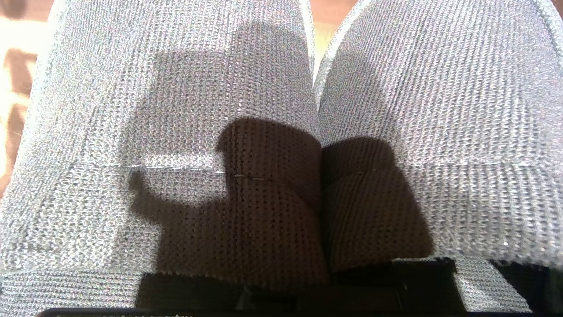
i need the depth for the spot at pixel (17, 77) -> 496 mm
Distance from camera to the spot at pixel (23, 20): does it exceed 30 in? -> No
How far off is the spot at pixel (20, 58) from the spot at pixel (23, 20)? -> 65 mm
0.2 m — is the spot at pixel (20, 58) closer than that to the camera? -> No
